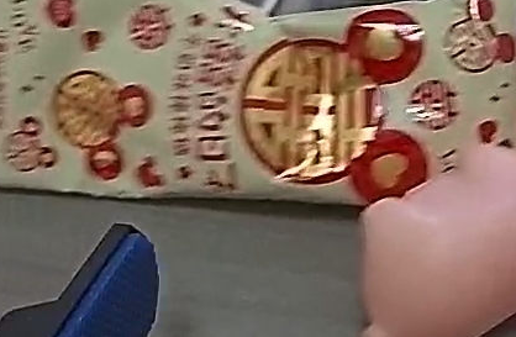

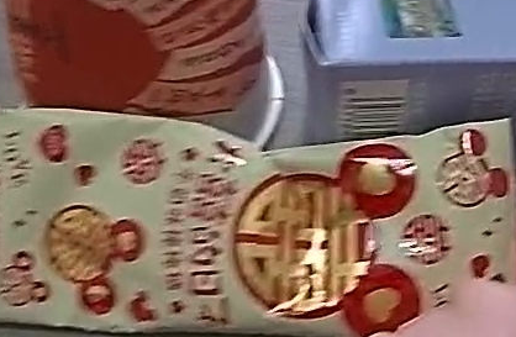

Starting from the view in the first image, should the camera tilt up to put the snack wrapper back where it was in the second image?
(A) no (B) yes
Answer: B
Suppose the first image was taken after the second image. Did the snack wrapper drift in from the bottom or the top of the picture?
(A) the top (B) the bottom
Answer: B
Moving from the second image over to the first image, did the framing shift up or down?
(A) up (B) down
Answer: B
